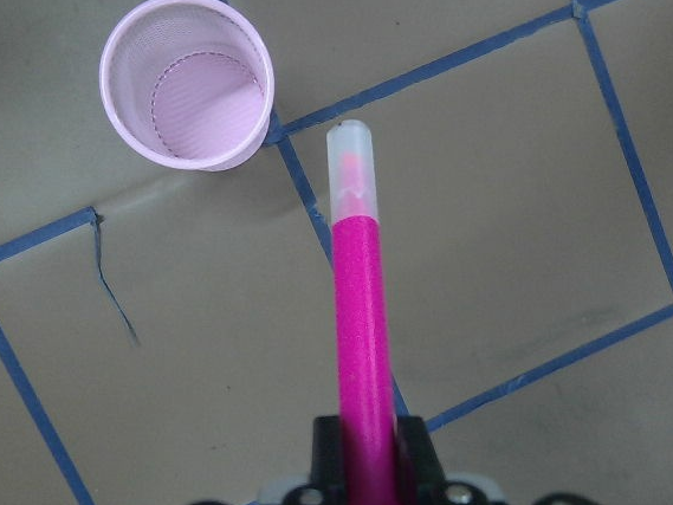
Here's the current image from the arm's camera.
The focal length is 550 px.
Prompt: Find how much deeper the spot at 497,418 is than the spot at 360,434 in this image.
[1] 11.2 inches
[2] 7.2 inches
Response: [1] 11.2 inches

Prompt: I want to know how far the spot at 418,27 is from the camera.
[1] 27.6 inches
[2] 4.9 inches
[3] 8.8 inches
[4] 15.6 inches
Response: [4] 15.6 inches

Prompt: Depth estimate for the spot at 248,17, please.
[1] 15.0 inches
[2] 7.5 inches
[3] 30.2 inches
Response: [1] 15.0 inches

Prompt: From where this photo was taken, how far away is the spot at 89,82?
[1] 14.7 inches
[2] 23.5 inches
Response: [1] 14.7 inches

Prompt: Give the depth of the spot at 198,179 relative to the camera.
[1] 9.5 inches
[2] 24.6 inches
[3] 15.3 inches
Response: [3] 15.3 inches

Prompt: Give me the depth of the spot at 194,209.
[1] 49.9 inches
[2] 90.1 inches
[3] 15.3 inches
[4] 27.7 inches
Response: [3] 15.3 inches

